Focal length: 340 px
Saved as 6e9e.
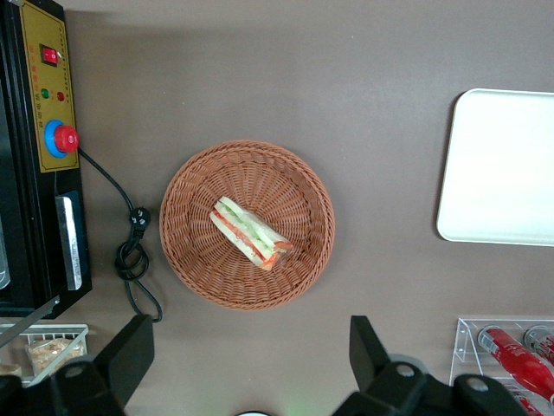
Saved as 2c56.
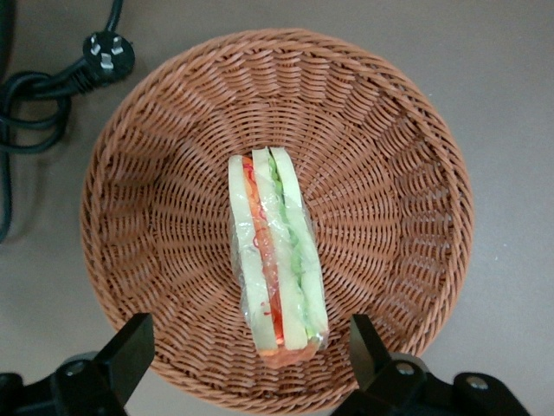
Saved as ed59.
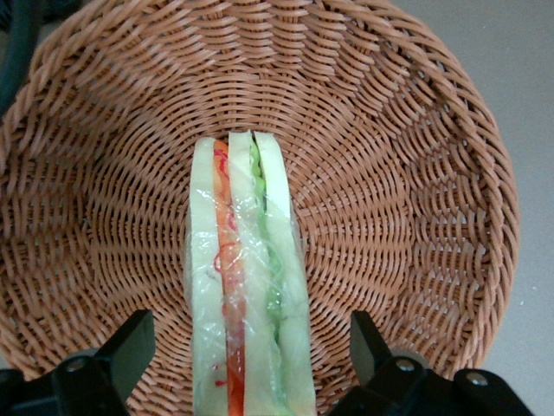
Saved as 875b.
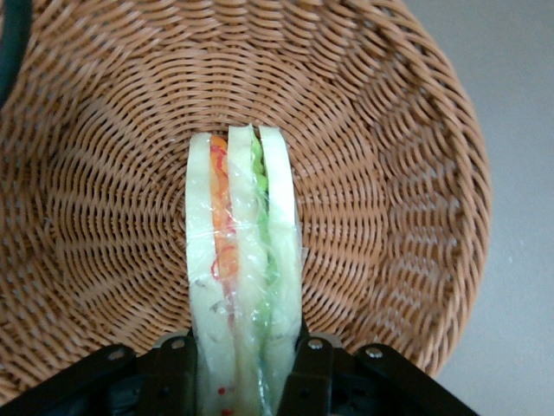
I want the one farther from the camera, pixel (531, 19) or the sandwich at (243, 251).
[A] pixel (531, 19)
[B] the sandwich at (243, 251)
[A] pixel (531, 19)

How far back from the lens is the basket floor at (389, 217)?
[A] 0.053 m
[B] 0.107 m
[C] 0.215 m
[C] 0.215 m

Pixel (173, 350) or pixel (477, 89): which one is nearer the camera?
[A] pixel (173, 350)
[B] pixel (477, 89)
[A] pixel (173, 350)

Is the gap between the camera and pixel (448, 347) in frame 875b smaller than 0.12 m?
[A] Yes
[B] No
[B] No

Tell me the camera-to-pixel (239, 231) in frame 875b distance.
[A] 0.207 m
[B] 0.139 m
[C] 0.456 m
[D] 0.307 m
[B] 0.139 m

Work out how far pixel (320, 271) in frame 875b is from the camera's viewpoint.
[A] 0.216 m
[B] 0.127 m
[A] 0.216 m

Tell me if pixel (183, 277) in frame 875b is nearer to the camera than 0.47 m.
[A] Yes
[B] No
[A] Yes

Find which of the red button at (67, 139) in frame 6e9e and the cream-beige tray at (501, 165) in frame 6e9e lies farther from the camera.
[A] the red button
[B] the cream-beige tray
[B] the cream-beige tray

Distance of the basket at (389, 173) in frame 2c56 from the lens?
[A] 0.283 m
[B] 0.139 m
[A] 0.283 m

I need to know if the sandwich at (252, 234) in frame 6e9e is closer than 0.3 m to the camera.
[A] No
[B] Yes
[A] No

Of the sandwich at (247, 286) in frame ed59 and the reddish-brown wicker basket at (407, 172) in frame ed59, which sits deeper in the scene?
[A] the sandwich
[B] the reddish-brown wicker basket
[B] the reddish-brown wicker basket

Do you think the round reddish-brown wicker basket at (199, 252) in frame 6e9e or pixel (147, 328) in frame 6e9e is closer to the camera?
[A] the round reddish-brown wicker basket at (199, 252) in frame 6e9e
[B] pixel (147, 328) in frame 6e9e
[B] pixel (147, 328) in frame 6e9e

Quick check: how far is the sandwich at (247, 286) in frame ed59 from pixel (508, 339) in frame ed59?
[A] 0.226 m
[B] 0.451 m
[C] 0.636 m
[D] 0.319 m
[A] 0.226 m

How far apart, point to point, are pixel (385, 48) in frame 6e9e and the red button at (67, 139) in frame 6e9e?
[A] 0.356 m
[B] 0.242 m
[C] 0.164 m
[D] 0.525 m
[D] 0.525 m

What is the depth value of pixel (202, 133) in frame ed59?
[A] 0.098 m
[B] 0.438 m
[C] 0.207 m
[C] 0.207 m

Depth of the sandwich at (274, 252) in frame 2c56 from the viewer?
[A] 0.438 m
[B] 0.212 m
[B] 0.212 m

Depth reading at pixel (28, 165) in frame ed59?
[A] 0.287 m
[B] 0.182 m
[B] 0.182 m

